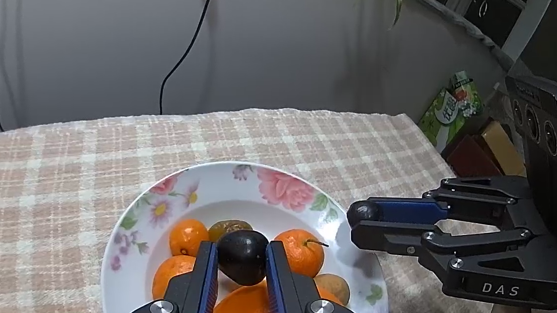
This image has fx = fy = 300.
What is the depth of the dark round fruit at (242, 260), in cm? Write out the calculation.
Physical size ≈ 2.4 cm
Edge pixels: (242, 229), (242, 285)
Size in the image = 285 - 229 = 56 px
Distance from the camera = focal length × physical size / size in the image = 300 × 2.4 / 56 = 12.9 cm
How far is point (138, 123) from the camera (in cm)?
27.5
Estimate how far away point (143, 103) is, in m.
0.439
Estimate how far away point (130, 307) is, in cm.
14.2
